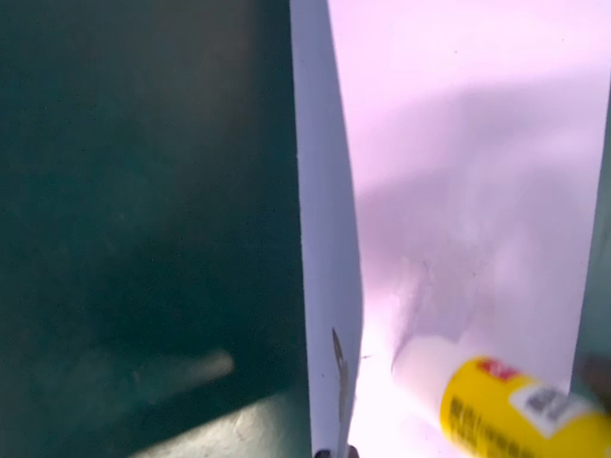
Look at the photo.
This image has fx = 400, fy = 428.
Question: Out of the glue stick located at (575,445) and the surface at (486,121), which one is the farther away? Tell me briefly.
Answer: The surface at (486,121) is farther.

Question: Of the surface at (531,445) and the surface at (387,35), which one is farther from the camera? Tell me briefly.
Answer: The farther one is the surface at (387,35).

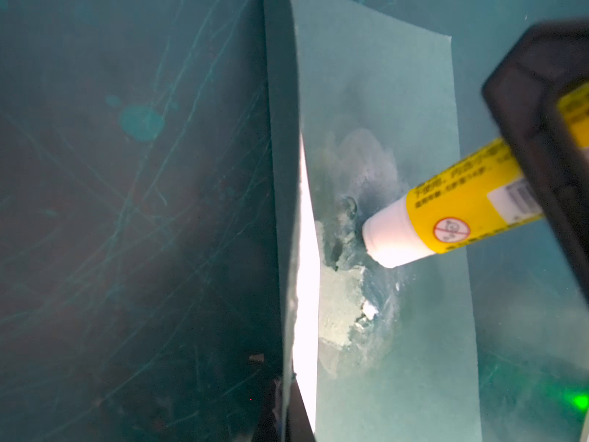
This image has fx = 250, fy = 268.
Question: Out of the surface at (452,409) and the surface at (182,36), which one is the farther away? Tell me briefly.
Answer: The surface at (452,409) is farther.

Question: Of the green envelope located at (392,96) and the surface at (38,174), which one is farther from the camera? Tell me briefly.
Answer: The farther one is the green envelope located at (392,96).

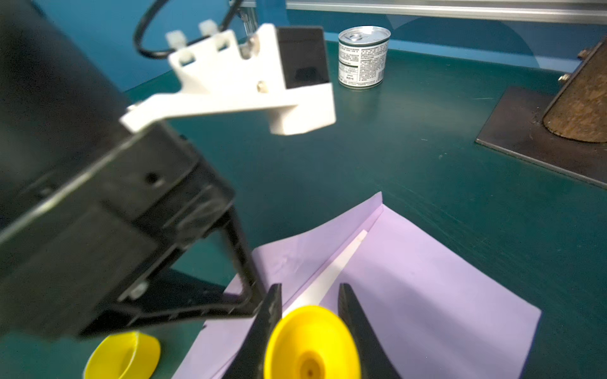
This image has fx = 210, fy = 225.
Question: Out of the surface at (447,277) and the tin can located at (363,59), which one is the farther away? Tell me briefly.
Answer: The tin can located at (363,59) is farther.

Question: Of the surface at (405,170) and the surface at (100,136), which one is farther from the camera? Tell me briefly.
Answer: The farther one is the surface at (405,170).

